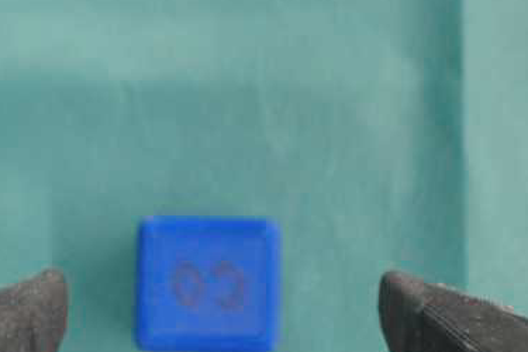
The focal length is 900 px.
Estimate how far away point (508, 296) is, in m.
0.289
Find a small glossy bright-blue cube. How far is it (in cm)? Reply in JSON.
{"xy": [204, 283], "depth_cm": 24.5}
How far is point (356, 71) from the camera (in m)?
0.291
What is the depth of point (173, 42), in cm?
29.1
